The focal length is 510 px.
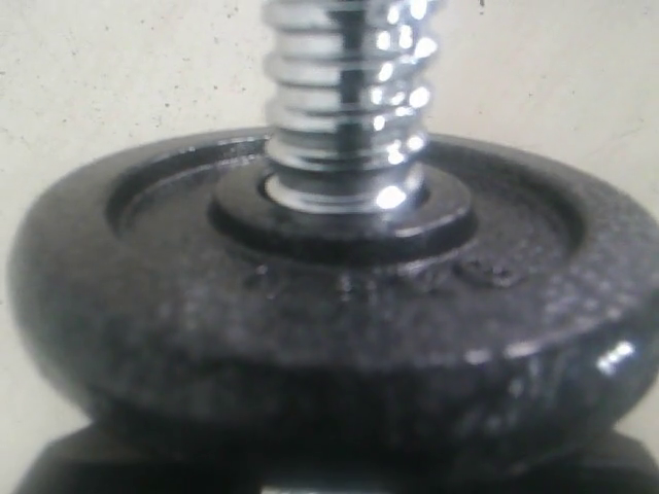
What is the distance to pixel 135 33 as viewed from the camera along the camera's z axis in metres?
0.201

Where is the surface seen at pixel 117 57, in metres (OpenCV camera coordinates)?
(-0.082, -0.066, 0.201)

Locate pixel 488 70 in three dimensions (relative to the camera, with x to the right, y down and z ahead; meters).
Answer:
(0.063, -0.060, 0.201)

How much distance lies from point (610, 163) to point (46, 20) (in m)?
0.228

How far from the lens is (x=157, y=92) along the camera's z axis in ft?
0.660

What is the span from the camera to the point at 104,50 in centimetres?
20.0

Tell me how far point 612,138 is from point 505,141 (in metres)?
0.042

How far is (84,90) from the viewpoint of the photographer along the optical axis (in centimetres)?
20.0

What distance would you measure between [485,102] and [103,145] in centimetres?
15.1

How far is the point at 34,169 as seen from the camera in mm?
200

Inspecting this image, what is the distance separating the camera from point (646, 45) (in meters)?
0.201

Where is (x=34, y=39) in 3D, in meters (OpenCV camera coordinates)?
(-0.114, -0.072, 0.200)

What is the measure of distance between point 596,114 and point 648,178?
1.28 inches

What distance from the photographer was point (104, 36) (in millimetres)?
200

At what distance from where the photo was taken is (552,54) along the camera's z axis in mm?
201

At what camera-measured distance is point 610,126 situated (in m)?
0.201

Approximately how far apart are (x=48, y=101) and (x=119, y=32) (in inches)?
1.52

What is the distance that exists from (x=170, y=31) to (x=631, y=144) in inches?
7.36
